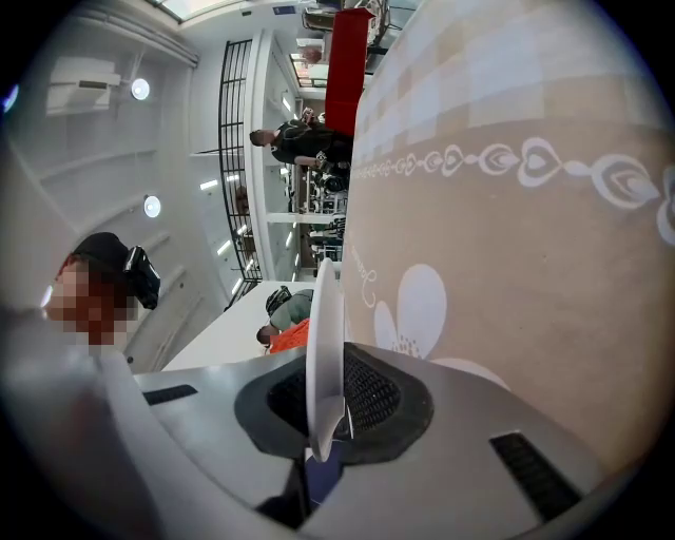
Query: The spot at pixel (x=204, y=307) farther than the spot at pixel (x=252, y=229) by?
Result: ~1.43 m
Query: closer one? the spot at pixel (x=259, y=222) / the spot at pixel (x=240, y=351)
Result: the spot at pixel (x=240, y=351)
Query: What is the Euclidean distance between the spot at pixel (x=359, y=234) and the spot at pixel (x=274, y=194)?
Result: ~5.38 m
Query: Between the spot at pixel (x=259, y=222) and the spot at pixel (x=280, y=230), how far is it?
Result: ~1.58 m
